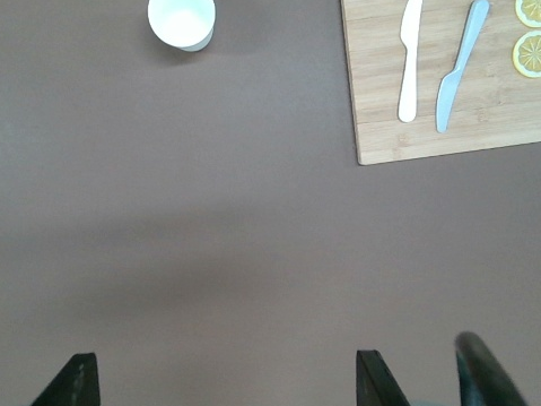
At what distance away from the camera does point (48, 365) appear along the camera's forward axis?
24.53 inches

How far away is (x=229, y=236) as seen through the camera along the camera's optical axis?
60.7 centimetres

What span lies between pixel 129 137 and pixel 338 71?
29.4 centimetres

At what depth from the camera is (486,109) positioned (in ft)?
1.92

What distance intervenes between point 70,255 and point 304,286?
33.2cm

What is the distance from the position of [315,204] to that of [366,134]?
0.379 ft

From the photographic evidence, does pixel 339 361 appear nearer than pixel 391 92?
No

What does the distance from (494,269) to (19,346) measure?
0.69 m

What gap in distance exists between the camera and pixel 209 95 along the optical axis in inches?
22.86

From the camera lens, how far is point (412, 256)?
0.62 m

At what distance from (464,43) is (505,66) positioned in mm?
63

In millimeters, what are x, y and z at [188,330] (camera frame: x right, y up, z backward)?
(-118, -183, -623)

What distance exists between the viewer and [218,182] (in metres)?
0.60

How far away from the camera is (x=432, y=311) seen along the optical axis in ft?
2.07

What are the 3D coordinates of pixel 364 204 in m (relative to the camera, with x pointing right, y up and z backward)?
(0.129, -0.001, -0.606)

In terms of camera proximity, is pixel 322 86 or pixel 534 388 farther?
pixel 534 388

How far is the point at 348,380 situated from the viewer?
642 millimetres

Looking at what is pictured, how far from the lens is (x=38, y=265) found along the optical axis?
604 millimetres

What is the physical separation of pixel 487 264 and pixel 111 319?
0.54 meters

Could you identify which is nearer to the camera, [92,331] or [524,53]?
[524,53]

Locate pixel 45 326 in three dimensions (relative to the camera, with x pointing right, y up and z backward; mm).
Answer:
(-323, -177, -615)
